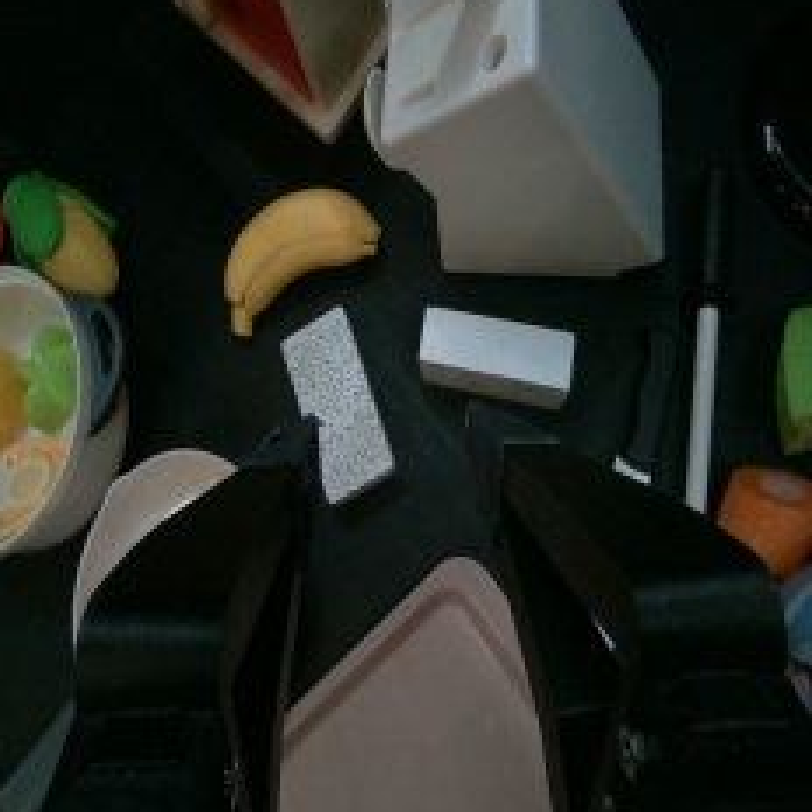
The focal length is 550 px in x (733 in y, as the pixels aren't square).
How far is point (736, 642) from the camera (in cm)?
7.0
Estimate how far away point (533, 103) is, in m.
0.189
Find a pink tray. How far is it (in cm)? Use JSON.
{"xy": [442, 712], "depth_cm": 26.3}
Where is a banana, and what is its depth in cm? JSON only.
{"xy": [295, 250], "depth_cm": 30.2}
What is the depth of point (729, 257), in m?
0.266
